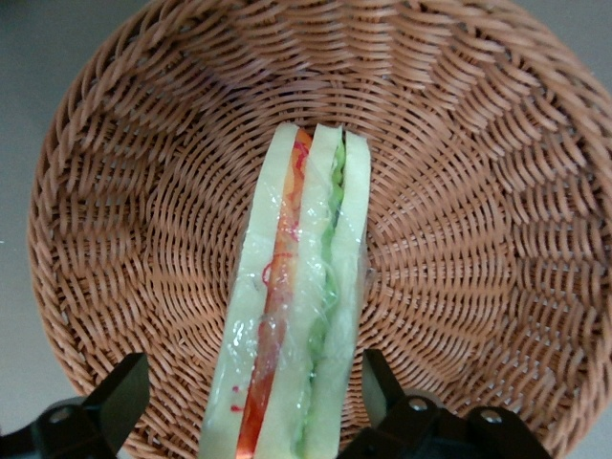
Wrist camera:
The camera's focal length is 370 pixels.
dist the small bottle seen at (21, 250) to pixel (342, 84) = not in frame
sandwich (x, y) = (297, 325)
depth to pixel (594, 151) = 148 millimeters
